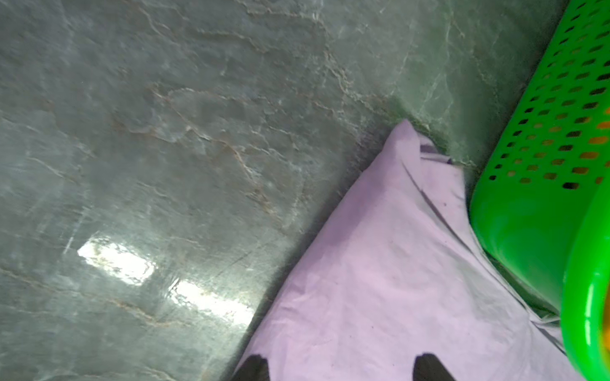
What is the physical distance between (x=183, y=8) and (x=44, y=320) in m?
0.140

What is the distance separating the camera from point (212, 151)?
5.51 inches

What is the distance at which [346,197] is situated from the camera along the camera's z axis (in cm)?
15.9

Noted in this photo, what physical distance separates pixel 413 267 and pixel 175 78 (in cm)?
15.6

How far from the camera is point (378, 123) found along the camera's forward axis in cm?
15.9

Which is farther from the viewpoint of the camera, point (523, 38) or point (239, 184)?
point (523, 38)

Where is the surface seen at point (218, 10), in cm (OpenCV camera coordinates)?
(-3.7, -7.2, 13.2)

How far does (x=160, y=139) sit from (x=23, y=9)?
0.057 m

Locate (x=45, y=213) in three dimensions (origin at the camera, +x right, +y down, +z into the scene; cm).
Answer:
(-10.5, 0.9, 12.7)

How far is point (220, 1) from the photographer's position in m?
0.132

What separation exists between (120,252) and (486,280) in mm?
215

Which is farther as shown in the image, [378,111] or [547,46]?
[547,46]

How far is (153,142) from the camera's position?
13.3 cm

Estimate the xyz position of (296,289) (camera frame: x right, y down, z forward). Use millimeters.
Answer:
(-4, 52, 158)

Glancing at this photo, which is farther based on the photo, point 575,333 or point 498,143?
point 498,143

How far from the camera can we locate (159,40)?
12.8 centimetres

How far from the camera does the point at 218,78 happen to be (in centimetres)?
13.6

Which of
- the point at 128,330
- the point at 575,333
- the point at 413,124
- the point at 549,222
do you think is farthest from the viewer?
the point at 413,124

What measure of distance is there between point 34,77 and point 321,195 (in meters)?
0.124

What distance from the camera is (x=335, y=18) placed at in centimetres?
14.5

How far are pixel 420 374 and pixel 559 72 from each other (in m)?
0.181

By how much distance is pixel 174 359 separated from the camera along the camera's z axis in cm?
15.1

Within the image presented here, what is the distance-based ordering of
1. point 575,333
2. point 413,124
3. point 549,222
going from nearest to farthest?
point 575,333 < point 549,222 < point 413,124
